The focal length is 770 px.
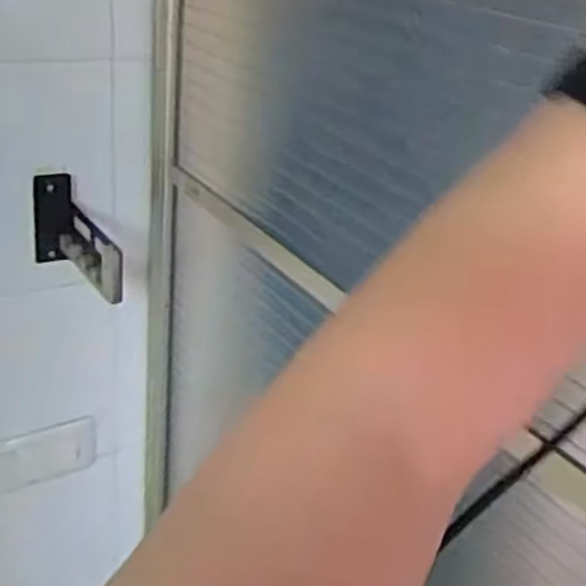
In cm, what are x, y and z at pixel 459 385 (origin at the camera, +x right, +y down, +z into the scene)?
(5.6, 3.1, 26.0)

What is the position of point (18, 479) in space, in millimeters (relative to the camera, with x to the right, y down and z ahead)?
(-328, 221, 957)

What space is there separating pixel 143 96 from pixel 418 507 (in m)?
0.629

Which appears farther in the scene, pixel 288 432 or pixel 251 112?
pixel 251 112

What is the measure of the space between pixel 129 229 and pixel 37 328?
0.311 meters

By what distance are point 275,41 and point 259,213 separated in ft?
0.519

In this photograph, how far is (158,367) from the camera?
3.093ft

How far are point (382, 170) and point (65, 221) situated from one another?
38.0 centimetres

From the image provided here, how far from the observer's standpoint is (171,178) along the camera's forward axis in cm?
82.0

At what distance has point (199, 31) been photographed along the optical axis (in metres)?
0.748

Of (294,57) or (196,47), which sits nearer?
(294,57)

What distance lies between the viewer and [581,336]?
264 mm

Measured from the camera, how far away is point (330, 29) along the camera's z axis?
0.574 meters

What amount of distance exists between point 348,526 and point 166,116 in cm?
61.3

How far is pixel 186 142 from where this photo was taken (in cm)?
80.3

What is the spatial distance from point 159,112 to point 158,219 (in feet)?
0.409

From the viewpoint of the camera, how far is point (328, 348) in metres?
0.271

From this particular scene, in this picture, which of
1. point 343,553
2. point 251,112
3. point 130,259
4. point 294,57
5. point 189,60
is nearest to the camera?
point 343,553

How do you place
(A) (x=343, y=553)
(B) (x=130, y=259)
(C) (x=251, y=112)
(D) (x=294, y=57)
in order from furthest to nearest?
(B) (x=130, y=259)
(C) (x=251, y=112)
(D) (x=294, y=57)
(A) (x=343, y=553)

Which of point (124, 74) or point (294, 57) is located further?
point (124, 74)

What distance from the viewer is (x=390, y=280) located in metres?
0.271

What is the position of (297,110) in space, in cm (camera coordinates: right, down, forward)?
(0.4, -15.2, 63.3)

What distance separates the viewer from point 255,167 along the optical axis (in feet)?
2.323
